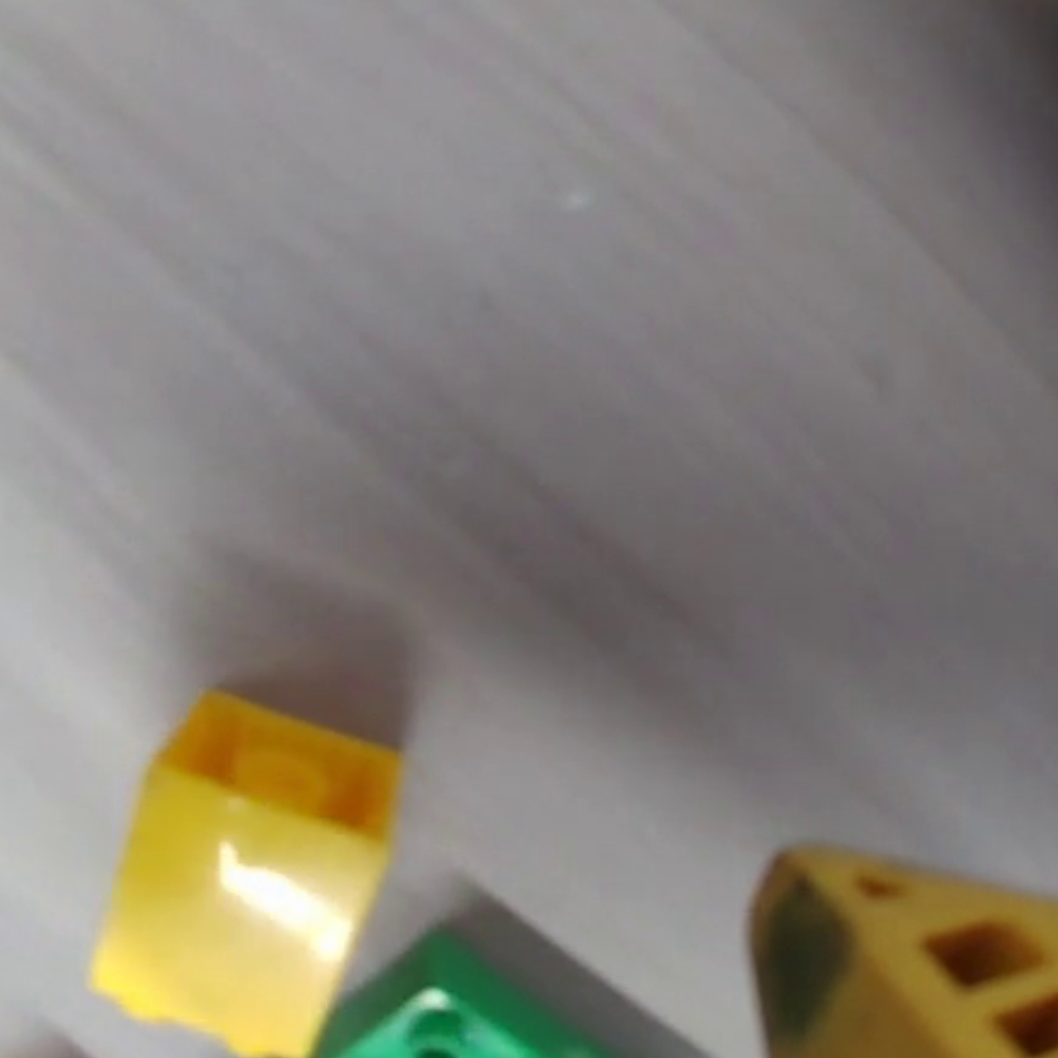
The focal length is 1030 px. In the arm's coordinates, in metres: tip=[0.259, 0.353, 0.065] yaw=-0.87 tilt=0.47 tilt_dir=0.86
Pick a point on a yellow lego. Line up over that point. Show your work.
Yellow lego: pixel (258, 845)
Going straight down, the gripper lands at: (425, 742)
Error right in the picture ≈ -0.019 m
Error up in the picture ≈ -0.004 m
Picture right, in the arm's axes = (cos(yaw), sin(yaw)) = (cos(-0.87), sin(-0.87)) = (0.645, -0.764)
Picture up, in the arm's axes = (-sin(yaw), cos(yaw)) = (0.764, 0.645)
Move = error right * picture right + error up * picture up = -0.019 * (0.645, -0.764) + (-0.004) * (0.764, 0.645) = (-0.015, 0.012) m
Goal = tip + move = (0.259, 0.353) + (-0.015, 0.012) = (0.244, 0.365) m
Length of the move = sqrt((-0.015)^2 + 0.012^2) = 0.019 m
Lined up before moving (within 0.02 m)? 0.019 < 0.02, so yes
